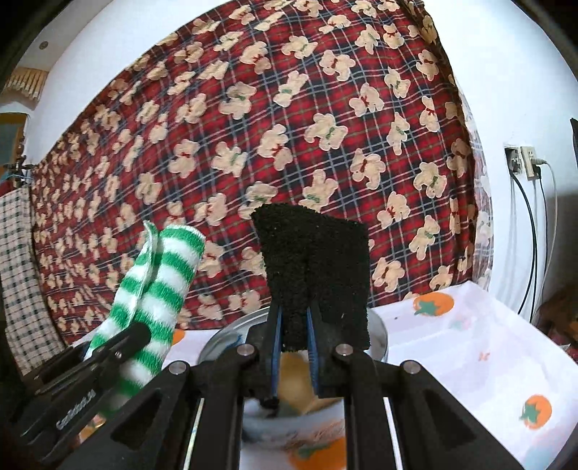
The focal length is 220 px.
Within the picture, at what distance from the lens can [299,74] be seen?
12.70 inches

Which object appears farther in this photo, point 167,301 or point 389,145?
point 389,145

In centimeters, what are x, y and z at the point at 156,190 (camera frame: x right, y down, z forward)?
(-28.5, -12.4, 39.5)

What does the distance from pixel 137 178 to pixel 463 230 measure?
708 mm

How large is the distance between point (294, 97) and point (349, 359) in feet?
1.340

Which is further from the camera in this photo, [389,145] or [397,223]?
[397,223]

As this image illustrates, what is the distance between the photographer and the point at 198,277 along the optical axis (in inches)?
17.39

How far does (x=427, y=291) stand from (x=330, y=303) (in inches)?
15.49

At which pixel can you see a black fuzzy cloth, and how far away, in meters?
(314,268), 0.131 meters

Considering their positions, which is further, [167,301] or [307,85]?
[307,85]

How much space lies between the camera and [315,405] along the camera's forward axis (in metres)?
0.156

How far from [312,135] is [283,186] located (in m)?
0.105

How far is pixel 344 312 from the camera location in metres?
0.134

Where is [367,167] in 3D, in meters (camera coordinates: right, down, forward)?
(0.134, -0.145, 0.359)

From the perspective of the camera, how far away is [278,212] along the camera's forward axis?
14.1 centimetres

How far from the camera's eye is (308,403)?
0.519 ft

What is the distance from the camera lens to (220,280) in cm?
44.1

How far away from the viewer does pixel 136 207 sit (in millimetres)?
409
